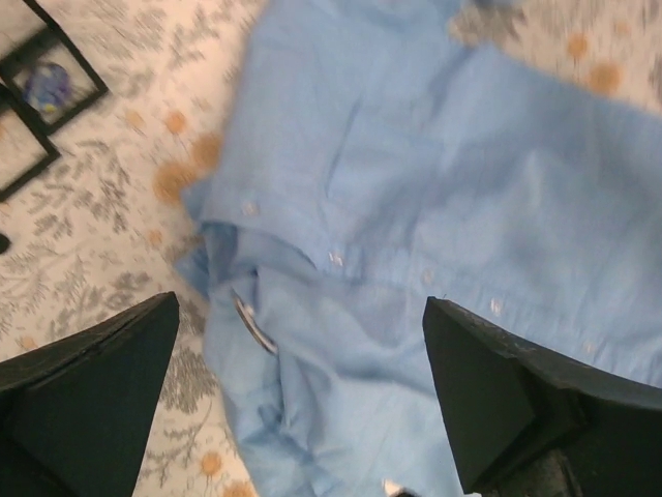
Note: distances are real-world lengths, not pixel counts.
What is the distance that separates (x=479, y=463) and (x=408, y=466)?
0.282 m

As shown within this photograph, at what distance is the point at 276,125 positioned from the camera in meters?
0.339

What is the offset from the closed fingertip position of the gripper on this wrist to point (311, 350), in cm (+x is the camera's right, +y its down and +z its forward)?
(-0.1, 4.1, 12.1)

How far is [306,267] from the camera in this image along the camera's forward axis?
337 millimetres

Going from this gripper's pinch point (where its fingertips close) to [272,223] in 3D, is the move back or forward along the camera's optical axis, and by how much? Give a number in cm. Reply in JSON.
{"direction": "forward", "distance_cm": 16.6}

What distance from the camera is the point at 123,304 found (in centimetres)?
38.1

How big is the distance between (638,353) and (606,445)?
420 mm

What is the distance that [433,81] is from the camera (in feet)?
1.331

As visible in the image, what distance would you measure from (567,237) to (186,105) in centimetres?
36.1

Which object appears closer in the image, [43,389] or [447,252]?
[43,389]

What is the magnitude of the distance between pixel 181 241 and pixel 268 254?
0.374ft

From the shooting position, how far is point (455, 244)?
15.01 inches

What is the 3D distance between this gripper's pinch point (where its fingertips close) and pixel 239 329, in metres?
0.169

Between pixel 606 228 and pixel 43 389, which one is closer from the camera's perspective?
pixel 43 389

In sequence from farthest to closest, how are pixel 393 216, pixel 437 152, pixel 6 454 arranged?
pixel 437 152 > pixel 393 216 > pixel 6 454

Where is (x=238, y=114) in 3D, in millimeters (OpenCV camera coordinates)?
(-73, -105, 347)

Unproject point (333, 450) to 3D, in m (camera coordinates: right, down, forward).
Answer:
(0.001, 0.141, 0.309)

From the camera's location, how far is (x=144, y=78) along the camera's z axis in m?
0.391

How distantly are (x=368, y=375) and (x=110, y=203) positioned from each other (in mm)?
268

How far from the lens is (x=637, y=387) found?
0.265 feet

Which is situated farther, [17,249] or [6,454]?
[17,249]

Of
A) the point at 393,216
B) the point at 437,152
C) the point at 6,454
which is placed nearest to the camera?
the point at 6,454

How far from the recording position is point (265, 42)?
1.199 feet

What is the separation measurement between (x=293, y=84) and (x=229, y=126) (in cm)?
6.2

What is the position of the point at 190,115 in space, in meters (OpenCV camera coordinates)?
(-0.126, -0.119, 0.393)

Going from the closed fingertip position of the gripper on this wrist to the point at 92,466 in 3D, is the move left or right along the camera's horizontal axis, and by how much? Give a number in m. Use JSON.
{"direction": "left", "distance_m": 0.039}

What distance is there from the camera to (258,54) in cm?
36.3
